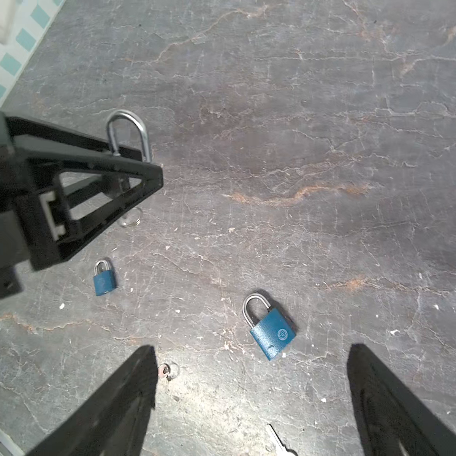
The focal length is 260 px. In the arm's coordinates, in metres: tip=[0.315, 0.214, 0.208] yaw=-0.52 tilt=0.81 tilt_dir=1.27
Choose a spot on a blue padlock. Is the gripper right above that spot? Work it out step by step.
Blue padlock: pixel (272, 333)
Going straight down, the gripper lands at: (289, 327)
Offset right in the image: about -0.018 m
Offset up in the image: about -0.006 m
Image right, in the arm's axes = (cos(yaw), sin(yaw)) = (cos(-0.52), sin(-0.52)) = (0.868, -0.497)
Image up, in the arm's axes = (-sin(yaw), cos(yaw)) = (0.497, 0.868)
Move = offset right * image right + offset up * image up = -0.018 * (0.868, -0.497) + (-0.006) * (0.497, 0.868) = (-0.019, 0.004) m
Goal = tip + move = (0.315, 0.214) + (-0.019, 0.004) = (0.296, 0.218) m
Length of the move = sqrt((-0.019)^2 + 0.004^2) = 0.019 m
Lined up (within 0.02 m)? 0.019 < 0.02, so yes
